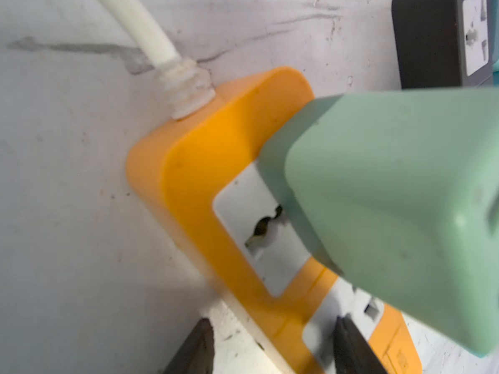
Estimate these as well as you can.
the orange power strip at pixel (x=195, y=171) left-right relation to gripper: left
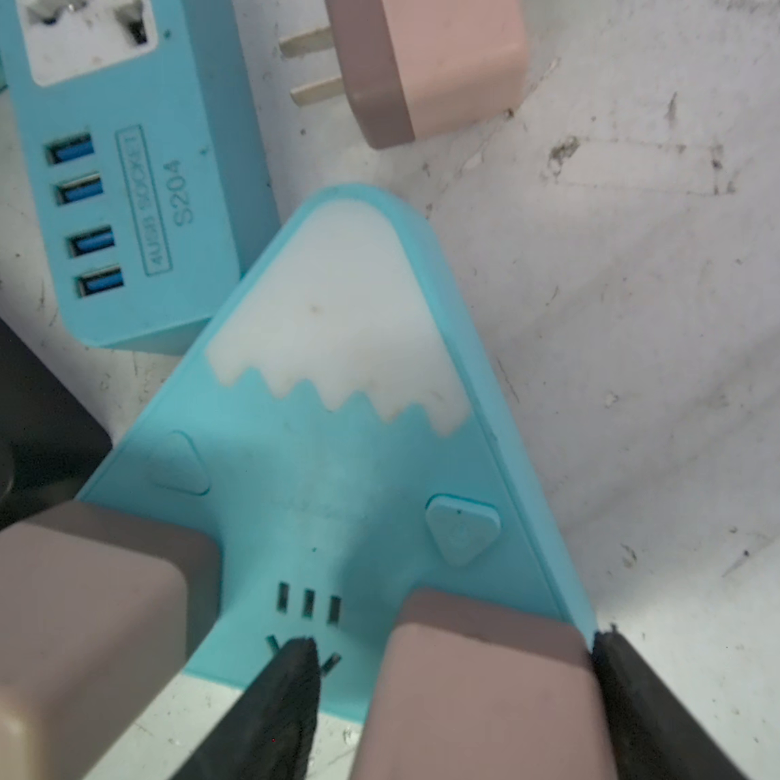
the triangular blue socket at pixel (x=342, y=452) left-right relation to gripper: left
